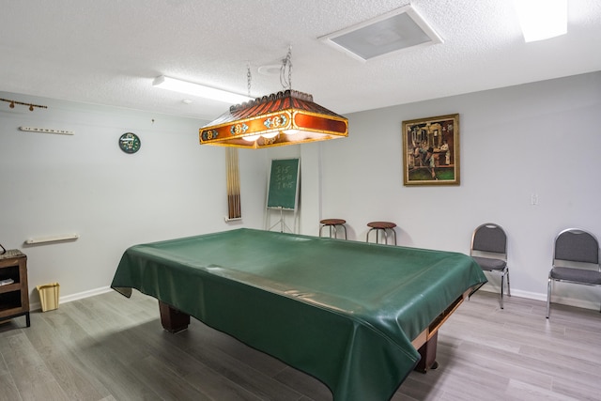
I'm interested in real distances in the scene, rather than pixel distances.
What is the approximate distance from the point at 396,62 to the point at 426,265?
1.71 meters

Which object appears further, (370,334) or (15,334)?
(15,334)

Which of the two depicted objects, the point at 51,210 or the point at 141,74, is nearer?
the point at 141,74

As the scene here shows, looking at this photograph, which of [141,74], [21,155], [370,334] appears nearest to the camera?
[370,334]

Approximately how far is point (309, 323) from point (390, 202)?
3.41 metres

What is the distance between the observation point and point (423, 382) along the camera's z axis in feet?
7.15

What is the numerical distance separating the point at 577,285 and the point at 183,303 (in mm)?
3902

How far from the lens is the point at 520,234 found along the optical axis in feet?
12.1

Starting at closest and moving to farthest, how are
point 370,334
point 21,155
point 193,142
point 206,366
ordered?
point 370,334
point 206,366
point 21,155
point 193,142

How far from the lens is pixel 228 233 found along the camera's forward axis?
3748 millimetres

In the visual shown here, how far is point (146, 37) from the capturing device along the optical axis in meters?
2.20

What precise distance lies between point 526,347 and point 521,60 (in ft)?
7.86

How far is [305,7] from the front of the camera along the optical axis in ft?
6.09

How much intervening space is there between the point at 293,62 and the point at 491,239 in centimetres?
301

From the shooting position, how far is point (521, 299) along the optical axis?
3650 mm

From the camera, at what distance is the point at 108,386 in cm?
221

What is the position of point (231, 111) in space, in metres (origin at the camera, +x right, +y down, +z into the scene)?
(-0.59, -0.76, 2.76)

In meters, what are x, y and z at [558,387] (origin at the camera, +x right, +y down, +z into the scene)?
(1.67, 1.21, 2.10)

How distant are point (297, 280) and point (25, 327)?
3025 millimetres

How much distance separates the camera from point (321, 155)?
17.7 feet

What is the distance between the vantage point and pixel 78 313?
3.52 meters

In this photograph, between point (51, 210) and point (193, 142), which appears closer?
point (51, 210)

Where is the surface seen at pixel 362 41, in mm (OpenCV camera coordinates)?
(451, -1147, 2334)
